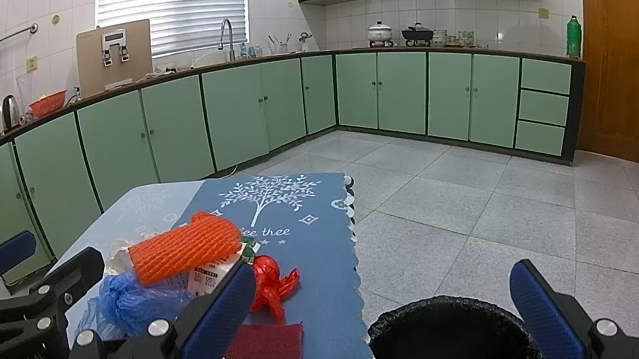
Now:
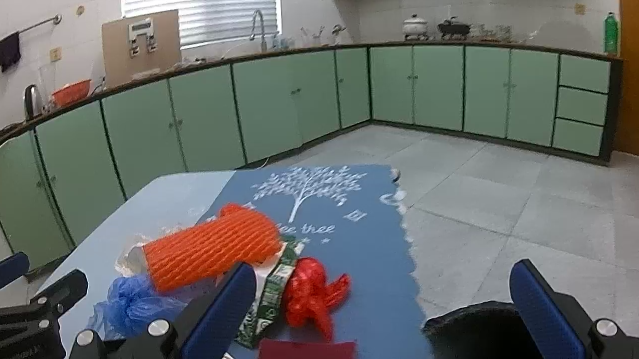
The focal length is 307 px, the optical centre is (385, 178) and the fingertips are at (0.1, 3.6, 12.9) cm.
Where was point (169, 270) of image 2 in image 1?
[151, 266]
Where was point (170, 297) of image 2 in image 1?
[152, 289]
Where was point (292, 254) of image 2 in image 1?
[250, 252]
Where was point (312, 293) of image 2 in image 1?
[266, 284]
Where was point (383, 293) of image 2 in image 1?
[329, 285]
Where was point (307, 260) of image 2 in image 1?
[262, 257]
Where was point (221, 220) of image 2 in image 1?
[192, 225]
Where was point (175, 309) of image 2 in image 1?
[157, 299]
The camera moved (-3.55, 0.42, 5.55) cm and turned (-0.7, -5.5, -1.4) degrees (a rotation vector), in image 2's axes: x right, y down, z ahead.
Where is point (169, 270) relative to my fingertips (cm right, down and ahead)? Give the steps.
Match in image 1: (151, 266)
Lens distortion: too large to triangulate
Estimated depth ≈ 19.6 cm
Right of the camera ≈ -17.5 cm
Down from the camera ≈ 7.4 cm
Offset = (right, down, depth) - fingertips = (-17.5, 7.4, 19.6) - (0.1, 3.6, 12.9) = (-17.6, 3.8, 6.7) cm
Is that point where the fingertips would close? no
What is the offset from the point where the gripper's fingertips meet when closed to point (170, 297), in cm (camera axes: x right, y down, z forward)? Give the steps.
Match in image 1: (152, 289)
Lens distortion: too large to triangulate
Estimated depth ≈ 19.2 cm
Right of the camera ≈ -17.6 cm
Down from the camera ≈ 9.7 cm
Offset = (right, down, depth) - fingertips = (-17.6, 9.7, 19.2) - (0.1, 3.6, 12.9) = (-17.7, 6.1, 6.3) cm
Is that point where the fingertips would close? no
